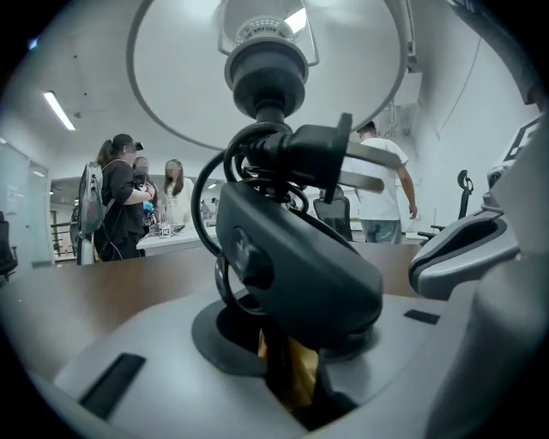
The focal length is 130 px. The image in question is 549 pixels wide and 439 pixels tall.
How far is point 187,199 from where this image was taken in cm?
124.4

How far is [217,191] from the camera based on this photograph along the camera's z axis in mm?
4786

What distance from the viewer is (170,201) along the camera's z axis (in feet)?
3.732

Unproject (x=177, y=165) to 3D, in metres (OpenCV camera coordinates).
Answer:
(-1.050, -0.563, 1.132)

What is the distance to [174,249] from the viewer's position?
2.230 ft

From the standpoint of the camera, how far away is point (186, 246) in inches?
28.85

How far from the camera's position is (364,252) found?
387 mm

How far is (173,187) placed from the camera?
3.752ft

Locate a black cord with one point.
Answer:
(229,158)

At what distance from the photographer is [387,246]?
40.0 centimetres
